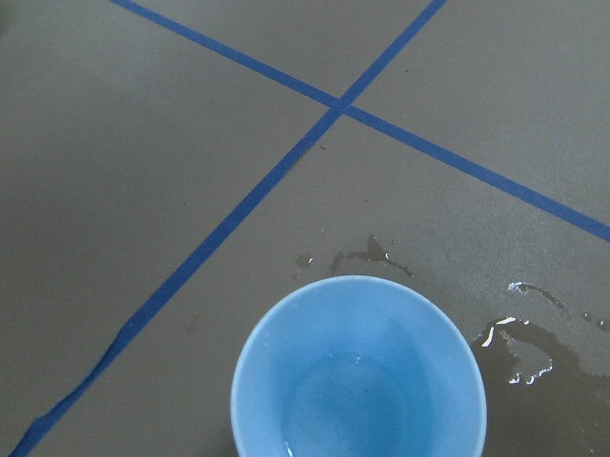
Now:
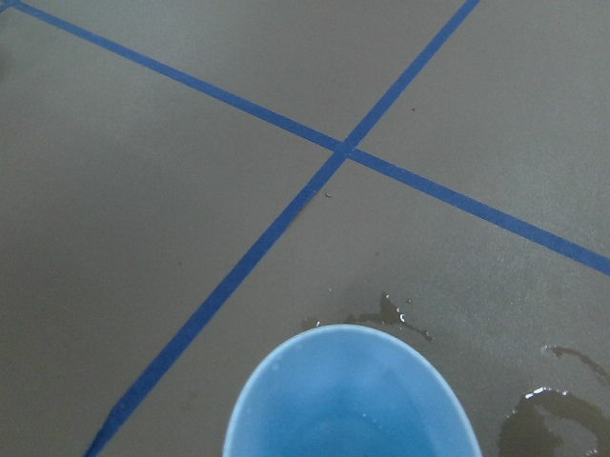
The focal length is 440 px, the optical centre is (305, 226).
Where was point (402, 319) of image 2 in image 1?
[387, 257]
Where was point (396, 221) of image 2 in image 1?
[385, 172]
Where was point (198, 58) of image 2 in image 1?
[202, 14]
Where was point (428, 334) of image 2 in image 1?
[409, 270]
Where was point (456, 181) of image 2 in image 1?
[442, 138]
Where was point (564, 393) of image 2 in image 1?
[526, 322]
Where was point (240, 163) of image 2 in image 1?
[241, 115]
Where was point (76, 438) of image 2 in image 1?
[90, 351]
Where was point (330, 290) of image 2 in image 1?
[322, 231]
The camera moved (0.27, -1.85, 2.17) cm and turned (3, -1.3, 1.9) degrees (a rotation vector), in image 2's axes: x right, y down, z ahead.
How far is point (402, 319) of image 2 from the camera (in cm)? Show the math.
Same point in image 1: (387, 257)
Lens distortion: small
Without the rotation = (387, 257) rotated by (-3, 1.3, -1.9) degrees = (399, 278)
Disparity in y = 278 − 319 = -41 px
Pixels from centre = 278 − 226 = 52 px
Depth = (focal length × move down − pixels from centre × move ahead) ÷ disparity = (440 × (-1.85) − 52 × 2.17) ÷ (-41) = (-814 − 112.84) ÷ (-41) = -926.84 ÷ (-41) = 22.6 cm
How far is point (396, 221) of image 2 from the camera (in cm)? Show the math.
Same point in image 1: (385, 172)
Lens distortion: small
Without the rotation = (385, 172) rotated by (-3, 1.3, -1.9) degrees = (393, 192)
Disparity in y = 192 − 221 = -29 px
Pixels from centre = 192 − 226 = -34 px
Depth = (focal length × move down − pixels from centre × move ahead) ÷ disparity = (440 × (-1.85) − (-34) × 2.17) ÷ (-29) = (-814 − (-73.78)) ÷ (-29) = -740.22 ÷ (-29) = 25.5 cm
